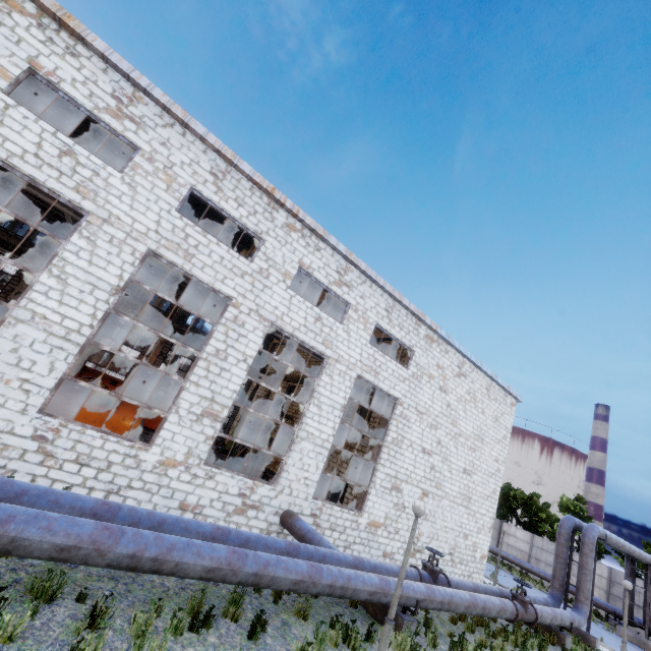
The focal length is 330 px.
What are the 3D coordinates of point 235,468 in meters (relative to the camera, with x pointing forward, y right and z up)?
(13.24, -3.66, -5.81)

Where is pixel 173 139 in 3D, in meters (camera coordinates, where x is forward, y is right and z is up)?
(10.29, -4.81, 5.87)

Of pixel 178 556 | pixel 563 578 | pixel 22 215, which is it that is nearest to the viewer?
pixel 178 556

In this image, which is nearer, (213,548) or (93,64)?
(213,548)

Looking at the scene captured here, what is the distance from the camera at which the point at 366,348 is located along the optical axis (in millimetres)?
14336

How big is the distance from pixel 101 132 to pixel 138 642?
16.1 metres

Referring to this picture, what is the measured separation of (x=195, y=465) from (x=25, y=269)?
7.00 meters

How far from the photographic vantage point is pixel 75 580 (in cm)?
581

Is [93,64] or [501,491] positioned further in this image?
[501,491]

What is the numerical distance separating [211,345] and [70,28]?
9379 mm

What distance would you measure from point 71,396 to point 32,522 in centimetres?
744

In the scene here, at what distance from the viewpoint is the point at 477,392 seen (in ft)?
62.3

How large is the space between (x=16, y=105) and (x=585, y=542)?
2757 centimetres

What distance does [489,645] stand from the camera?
10.4 m

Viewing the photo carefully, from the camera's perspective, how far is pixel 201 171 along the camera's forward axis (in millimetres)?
10734

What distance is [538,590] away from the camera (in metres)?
25.8

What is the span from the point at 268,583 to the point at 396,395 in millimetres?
9917

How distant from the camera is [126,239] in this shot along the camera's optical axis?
9383mm

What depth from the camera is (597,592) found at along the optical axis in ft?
86.5

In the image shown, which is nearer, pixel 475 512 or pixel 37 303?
pixel 37 303

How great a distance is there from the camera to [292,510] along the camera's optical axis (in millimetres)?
11805

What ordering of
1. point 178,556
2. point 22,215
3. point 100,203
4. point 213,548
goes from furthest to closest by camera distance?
1. point 22,215
2. point 100,203
3. point 213,548
4. point 178,556

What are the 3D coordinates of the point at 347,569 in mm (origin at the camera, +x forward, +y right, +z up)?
(8023, 539, -6005)
